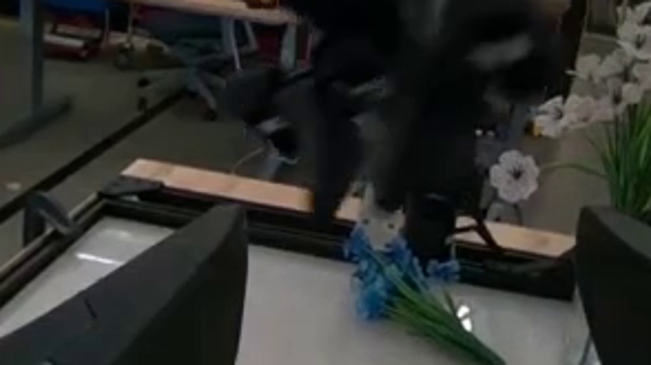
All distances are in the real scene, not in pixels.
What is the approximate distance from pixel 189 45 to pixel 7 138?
100.1 cm

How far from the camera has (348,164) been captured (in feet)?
1.25

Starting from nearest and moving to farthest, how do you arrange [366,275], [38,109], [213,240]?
[213,240] → [366,275] → [38,109]

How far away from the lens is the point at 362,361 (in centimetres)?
63.6

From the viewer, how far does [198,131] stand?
3.65 m

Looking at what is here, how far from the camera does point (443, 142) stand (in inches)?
13.98

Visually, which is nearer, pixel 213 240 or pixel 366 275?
pixel 213 240

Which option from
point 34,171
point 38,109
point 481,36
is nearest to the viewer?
point 481,36

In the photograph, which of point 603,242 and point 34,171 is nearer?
point 603,242

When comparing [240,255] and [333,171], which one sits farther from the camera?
[333,171]

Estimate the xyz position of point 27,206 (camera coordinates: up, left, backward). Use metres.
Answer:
(-0.025, 0.317, -0.782)

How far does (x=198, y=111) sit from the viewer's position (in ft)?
12.81

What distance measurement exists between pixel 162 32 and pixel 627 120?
3361mm

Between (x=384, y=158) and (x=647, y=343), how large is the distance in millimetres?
256

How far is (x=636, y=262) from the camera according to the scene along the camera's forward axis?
0.09 meters

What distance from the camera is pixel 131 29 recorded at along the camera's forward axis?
4806mm

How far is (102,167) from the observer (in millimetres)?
3123

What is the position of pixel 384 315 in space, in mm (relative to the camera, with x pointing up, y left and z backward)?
(-126, -56, -698)

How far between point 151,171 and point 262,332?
363 millimetres

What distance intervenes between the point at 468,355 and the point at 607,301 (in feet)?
1.88

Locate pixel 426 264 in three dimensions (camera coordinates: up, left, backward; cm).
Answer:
(-8.6, -10.7, -76.9)

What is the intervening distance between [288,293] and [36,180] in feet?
8.10

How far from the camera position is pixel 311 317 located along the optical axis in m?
0.69
